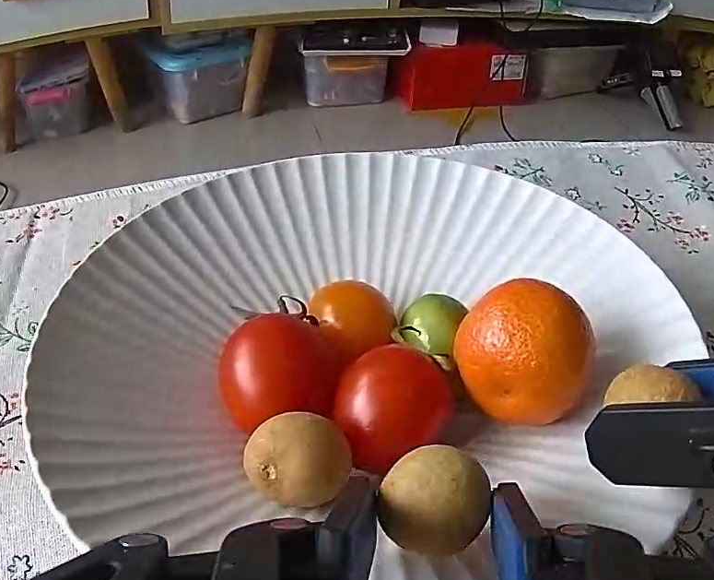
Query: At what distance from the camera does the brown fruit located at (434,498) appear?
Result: Its depth is about 14.5 cm.
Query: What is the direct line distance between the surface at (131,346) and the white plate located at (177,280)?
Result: It comes to 3.4 cm.
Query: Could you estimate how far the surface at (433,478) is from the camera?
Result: Depth: 14.8 cm.
